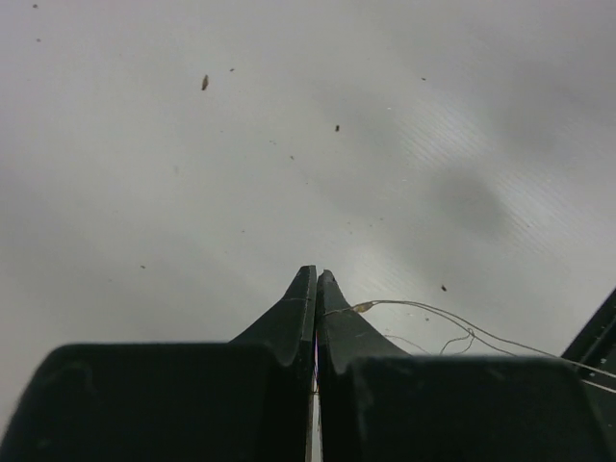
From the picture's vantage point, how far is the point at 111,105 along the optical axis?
1.173 ft

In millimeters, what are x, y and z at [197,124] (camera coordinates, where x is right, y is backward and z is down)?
(-109, -354, -101)

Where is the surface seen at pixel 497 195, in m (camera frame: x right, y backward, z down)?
(0.167, -0.339, -0.032)

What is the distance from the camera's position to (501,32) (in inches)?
13.45

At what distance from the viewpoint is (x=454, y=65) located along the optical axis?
1.126ft

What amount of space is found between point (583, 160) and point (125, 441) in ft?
1.35

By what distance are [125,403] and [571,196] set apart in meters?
0.40

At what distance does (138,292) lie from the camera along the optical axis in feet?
1.16

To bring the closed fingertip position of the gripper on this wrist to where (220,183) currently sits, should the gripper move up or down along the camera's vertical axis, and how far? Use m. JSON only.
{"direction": "up", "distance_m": 0.064}

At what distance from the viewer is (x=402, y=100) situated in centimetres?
34.5

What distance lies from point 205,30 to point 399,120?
0.20 m

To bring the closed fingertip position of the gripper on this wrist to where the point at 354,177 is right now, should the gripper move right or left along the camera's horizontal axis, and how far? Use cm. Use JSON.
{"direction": "right", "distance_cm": 3.7}

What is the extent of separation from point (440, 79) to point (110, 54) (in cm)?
31.4

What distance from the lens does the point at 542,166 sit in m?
0.34

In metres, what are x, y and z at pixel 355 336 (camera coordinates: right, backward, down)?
(0.009, -0.082, 0.023)

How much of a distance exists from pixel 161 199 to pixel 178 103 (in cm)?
9.3

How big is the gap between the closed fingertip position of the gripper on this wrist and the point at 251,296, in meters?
0.21

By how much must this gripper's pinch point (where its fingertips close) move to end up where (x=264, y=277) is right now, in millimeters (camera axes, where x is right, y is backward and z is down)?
(-46, -199, 23)

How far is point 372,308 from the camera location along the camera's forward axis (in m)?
0.34

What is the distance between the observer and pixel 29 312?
35.8 cm

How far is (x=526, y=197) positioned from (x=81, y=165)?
1.373 ft

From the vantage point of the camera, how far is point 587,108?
1.105 feet
